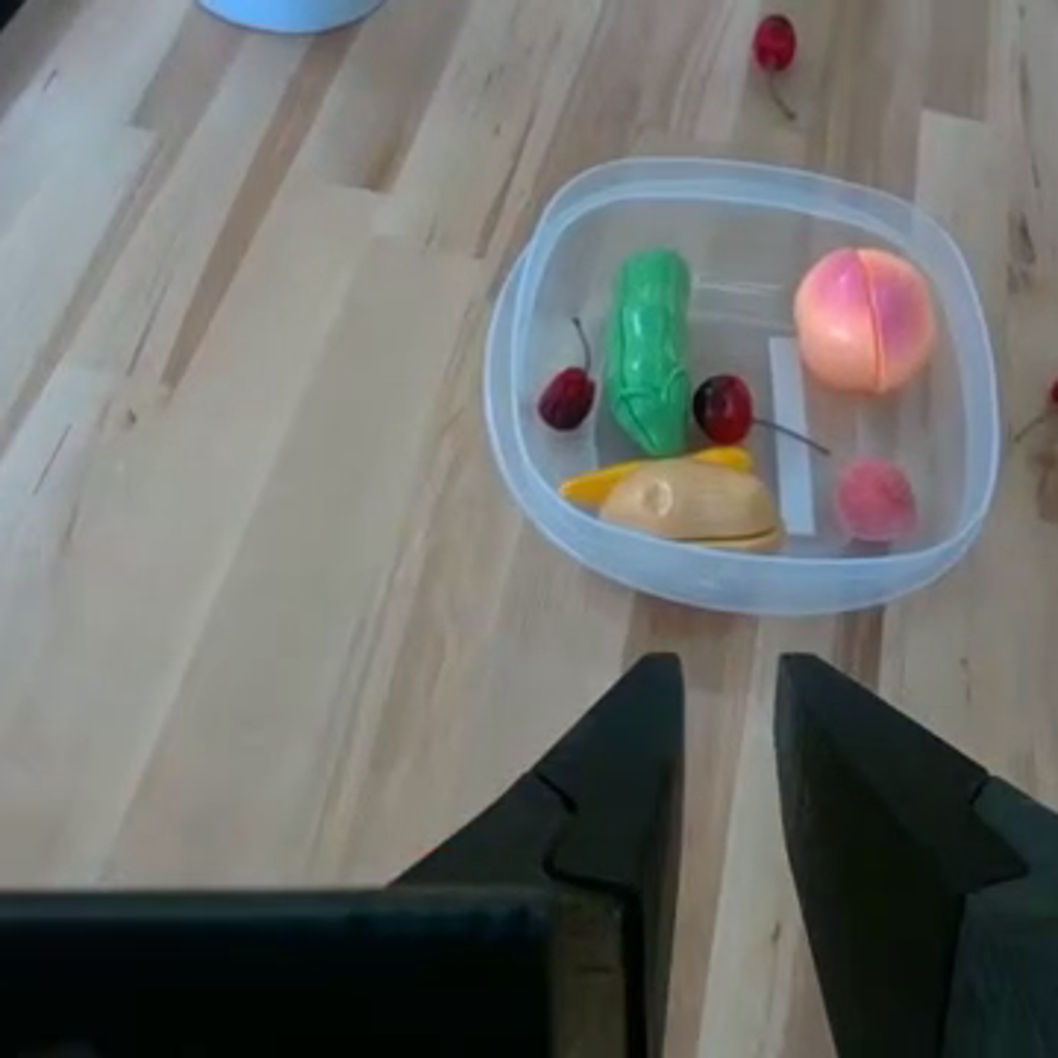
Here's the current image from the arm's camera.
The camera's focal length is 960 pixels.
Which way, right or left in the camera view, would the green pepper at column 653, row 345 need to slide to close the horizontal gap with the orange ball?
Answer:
right
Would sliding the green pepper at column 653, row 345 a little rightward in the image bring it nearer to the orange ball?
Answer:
yes
